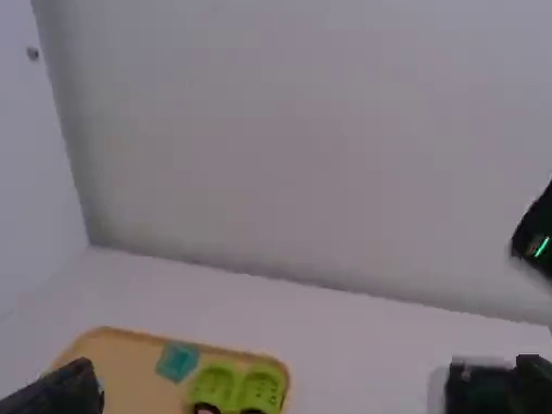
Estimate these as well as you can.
How far is the surface at (333,359) from me, looking through this camera in cm?
The camera is 50.5cm from the surface at (333,359).
the depth at the wooden tray seen at (127,362) in cm?
Its depth is about 49.8cm.
Compare the depth of the surface at (100,149) and the surface at (179,30). Which is farther?
That's the surface at (100,149).
Next: depth of the surface at (198,242) minus depth of the surface at (178,385). Give it in cm.
22.7cm farther.
How far away does the surface at (295,21) sit from the point where this was shot in cm?
Maybe 51.1cm.
Give me the depth of the surface at (490,193). Give it in cm.
Roughly 53.0cm.
